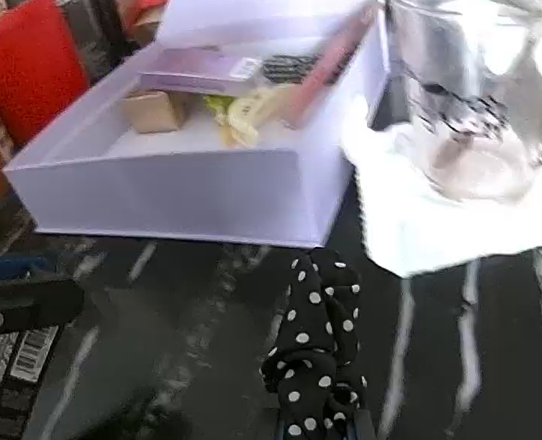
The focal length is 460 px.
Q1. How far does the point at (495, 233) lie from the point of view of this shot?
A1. Approx. 20.9 cm

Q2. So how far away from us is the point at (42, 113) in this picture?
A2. Approx. 39.5 cm

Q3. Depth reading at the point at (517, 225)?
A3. Approx. 20.9 cm

